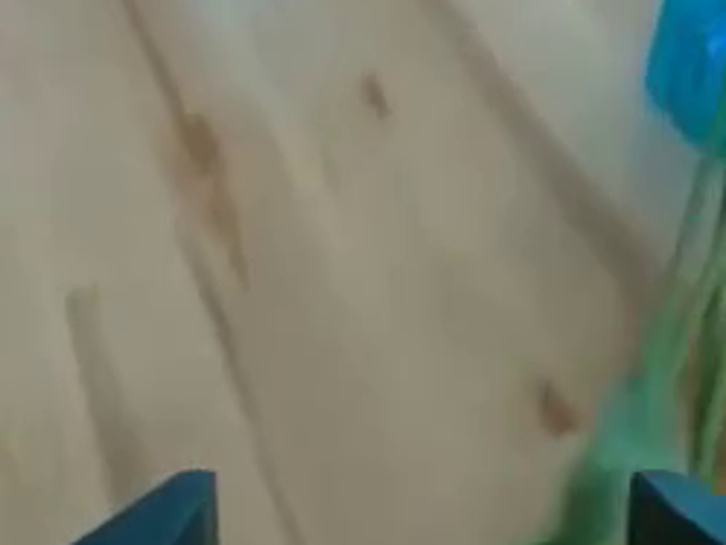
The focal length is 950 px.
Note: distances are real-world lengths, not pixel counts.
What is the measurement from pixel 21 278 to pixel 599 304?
188mm

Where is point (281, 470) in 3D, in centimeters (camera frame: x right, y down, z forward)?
(-2.3, 5.6, 26.4)

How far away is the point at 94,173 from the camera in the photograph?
0.346 metres

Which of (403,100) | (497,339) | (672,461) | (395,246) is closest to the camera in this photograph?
(672,461)

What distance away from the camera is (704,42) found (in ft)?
0.994

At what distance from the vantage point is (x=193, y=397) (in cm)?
28.2

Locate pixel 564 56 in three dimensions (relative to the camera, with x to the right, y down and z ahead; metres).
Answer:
(0.075, -0.079, 0.361)

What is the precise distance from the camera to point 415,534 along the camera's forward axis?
24.9 centimetres

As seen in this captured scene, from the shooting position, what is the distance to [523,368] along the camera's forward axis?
279 mm

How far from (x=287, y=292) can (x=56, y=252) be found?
8.3 centimetres

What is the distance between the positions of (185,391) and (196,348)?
0.63 inches

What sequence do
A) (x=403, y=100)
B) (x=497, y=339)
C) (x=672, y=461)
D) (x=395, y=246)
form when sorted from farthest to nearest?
(x=403, y=100), (x=395, y=246), (x=497, y=339), (x=672, y=461)

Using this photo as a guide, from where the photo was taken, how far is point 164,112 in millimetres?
363

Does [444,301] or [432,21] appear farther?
[432,21]

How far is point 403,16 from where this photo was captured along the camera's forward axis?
0.384m

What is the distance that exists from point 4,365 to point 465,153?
169 mm

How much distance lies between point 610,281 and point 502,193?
4.9 cm

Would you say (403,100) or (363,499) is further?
(403,100)

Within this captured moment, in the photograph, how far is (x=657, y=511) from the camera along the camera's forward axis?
3.82 inches

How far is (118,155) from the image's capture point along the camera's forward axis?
0.350 metres

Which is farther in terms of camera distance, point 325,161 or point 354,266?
point 325,161

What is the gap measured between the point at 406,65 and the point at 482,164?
6.0 cm

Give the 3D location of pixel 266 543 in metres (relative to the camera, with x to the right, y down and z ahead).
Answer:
(-0.026, 0.073, 0.251)
